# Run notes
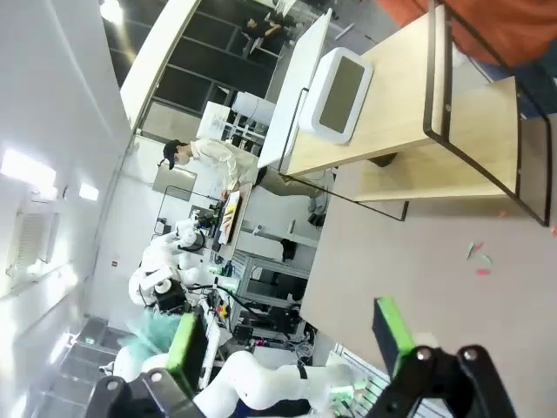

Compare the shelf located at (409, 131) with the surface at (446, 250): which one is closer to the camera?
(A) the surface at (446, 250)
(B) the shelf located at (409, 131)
B

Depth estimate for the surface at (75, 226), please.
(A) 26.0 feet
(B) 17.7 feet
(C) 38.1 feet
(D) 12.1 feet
D

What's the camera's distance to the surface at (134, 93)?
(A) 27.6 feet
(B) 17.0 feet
B

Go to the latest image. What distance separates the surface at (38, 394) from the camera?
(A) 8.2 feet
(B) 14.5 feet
A

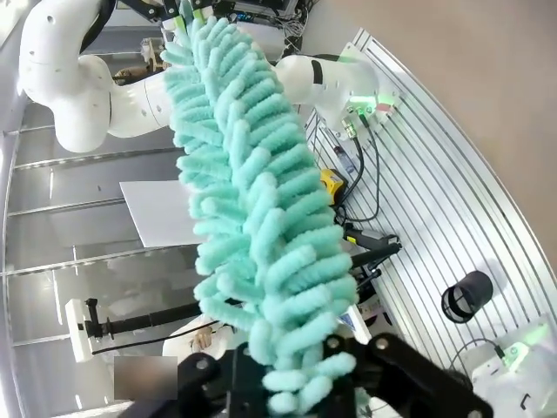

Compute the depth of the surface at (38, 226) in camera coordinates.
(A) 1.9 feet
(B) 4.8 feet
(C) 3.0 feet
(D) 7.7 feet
D

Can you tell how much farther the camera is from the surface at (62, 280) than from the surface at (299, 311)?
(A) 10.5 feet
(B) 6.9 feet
B

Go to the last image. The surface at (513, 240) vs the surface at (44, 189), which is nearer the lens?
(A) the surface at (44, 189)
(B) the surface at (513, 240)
B

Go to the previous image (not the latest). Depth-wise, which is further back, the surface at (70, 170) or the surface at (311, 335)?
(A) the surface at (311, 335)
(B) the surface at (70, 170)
B

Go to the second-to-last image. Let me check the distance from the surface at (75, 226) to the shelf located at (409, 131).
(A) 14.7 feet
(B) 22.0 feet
A

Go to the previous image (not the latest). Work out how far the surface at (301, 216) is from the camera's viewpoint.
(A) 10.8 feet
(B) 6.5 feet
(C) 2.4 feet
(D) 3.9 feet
A

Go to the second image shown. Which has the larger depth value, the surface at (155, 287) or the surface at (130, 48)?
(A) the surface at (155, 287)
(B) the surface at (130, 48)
B

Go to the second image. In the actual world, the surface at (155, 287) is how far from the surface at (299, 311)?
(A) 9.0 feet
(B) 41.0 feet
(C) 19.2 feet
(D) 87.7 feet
A

